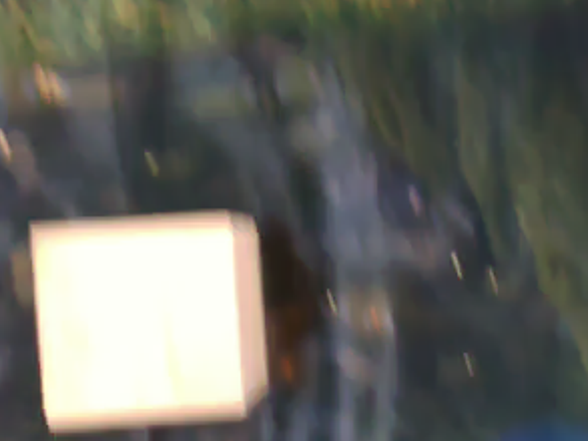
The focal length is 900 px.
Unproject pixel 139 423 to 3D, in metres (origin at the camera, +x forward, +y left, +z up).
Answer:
(0.310, 0.052, -0.069)

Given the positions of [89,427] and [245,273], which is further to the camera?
[89,427]

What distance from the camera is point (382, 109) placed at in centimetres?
30.7

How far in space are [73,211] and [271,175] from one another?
0.067 m

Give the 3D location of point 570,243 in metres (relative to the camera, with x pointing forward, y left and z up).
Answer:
(0.303, -0.095, -0.008)

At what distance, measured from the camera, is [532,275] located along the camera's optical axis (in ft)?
0.997

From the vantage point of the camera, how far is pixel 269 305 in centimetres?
30.8

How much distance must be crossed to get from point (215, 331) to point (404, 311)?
0.239 ft

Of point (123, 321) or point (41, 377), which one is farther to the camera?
point (41, 377)

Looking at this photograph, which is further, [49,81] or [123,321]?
[49,81]

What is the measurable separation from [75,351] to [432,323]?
0.382 ft

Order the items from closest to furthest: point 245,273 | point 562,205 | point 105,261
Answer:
point 105,261 → point 245,273 → point 562,205

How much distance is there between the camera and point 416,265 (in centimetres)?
30.6

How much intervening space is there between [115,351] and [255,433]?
0.067m

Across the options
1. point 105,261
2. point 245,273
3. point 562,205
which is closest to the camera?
point 105,261

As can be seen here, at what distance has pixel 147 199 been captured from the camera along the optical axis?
12.25 inches

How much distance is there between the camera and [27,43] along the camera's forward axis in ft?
1.029

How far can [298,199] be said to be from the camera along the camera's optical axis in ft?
1.010

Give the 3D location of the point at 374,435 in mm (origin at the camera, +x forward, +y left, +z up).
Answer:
(306, -27, -74)

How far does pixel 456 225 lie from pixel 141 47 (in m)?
0.121

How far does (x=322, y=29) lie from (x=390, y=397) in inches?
5.00

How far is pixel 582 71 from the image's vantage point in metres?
0.304

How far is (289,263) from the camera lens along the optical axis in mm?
308
